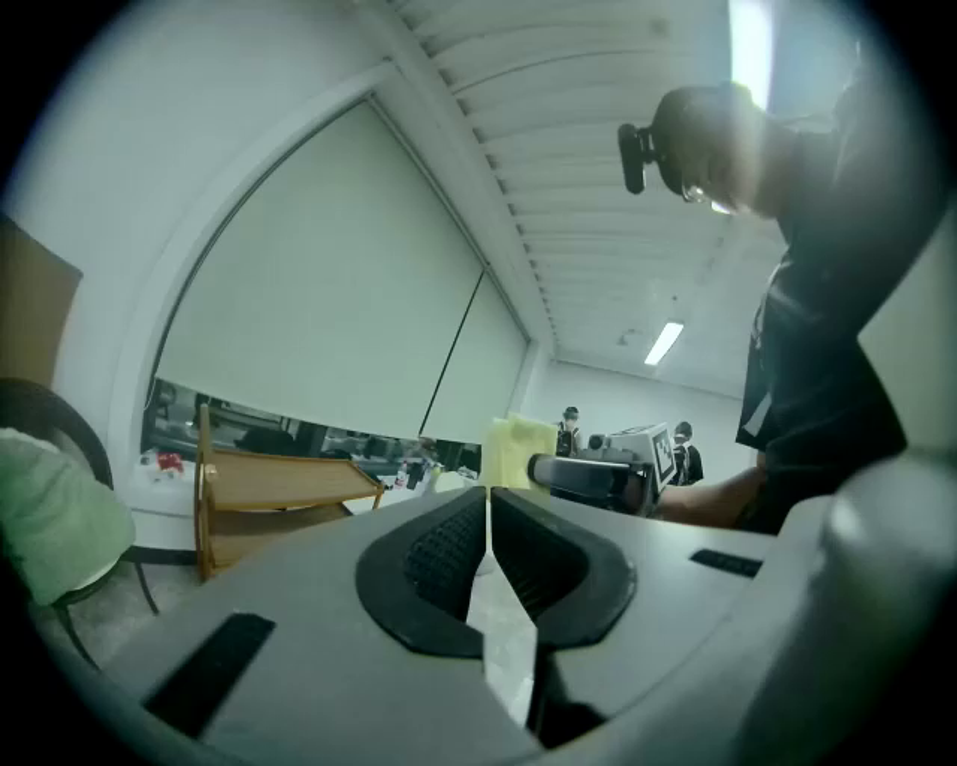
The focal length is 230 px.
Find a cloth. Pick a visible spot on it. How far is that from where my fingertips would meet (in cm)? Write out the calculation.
Where the fingertips would meet: pixel (498, 483), depth ~ 11.0 cm
Cloth: pixel (515, 449), depth ~ 18.4 cm
Forward = object depth - fingertip depth = 18.4 - 11.0 = 7.4 cm
Right of the fingertips ~ 1.9 cm
Down from the fingertips ~ 0.5 cm
Total distance = sqrt(forward**2 + right**2 + down**2) = sqrt(7.4**2 + 1.9**2 + 0.5**2) = 7.7 cm
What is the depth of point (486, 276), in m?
2.217
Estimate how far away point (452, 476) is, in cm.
188.4
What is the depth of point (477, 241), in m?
1.924
